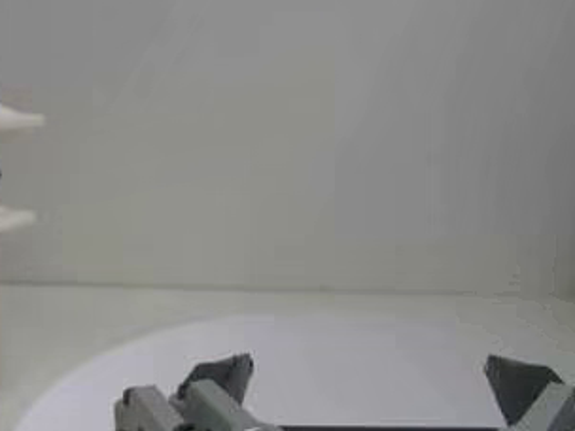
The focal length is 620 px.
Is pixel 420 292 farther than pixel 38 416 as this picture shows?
Yes

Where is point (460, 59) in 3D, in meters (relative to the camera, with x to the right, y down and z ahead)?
(0.176, -0.158, 0.615)

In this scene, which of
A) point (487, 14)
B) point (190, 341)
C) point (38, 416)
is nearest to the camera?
point (38, 416)

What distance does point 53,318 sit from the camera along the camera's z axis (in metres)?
0.59

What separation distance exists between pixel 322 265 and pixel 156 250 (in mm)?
180

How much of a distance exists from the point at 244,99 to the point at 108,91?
139mm

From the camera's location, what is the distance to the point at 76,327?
57.2 cm

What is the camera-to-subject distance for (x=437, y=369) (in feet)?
1.51

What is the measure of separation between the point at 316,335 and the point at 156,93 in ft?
1.00

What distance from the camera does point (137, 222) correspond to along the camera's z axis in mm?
677

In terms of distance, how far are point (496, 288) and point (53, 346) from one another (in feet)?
1.45

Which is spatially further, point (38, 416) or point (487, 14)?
point (487, 14)

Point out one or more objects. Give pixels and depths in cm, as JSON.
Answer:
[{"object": "plate", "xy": [356, 373], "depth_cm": 45.6}]

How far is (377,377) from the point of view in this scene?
45.0 centimetres

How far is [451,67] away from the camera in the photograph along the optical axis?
2.026ft

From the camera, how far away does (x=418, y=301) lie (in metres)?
0.64

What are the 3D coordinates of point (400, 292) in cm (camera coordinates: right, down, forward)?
(12.4, 8.4, 66.9)

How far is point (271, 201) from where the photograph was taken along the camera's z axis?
660mm
